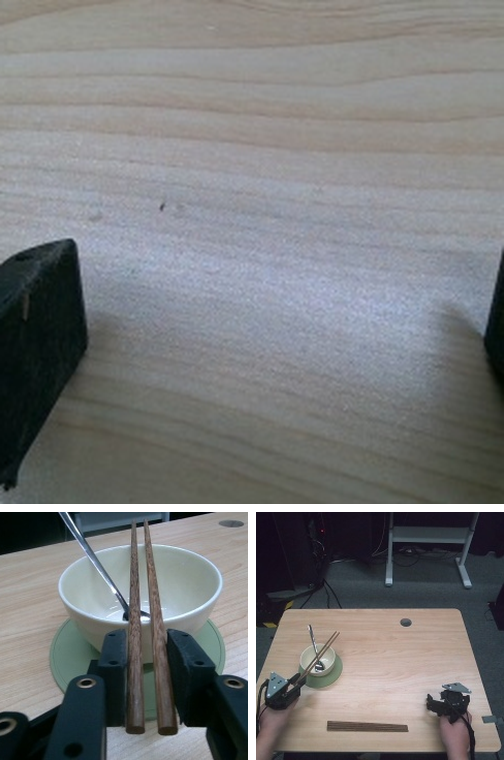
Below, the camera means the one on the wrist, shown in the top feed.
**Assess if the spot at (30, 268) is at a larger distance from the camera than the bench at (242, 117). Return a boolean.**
False

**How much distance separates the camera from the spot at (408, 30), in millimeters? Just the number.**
141

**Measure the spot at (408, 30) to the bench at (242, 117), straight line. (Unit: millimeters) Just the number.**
59

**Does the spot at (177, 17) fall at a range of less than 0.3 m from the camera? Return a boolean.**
True

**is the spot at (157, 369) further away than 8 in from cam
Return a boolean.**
False

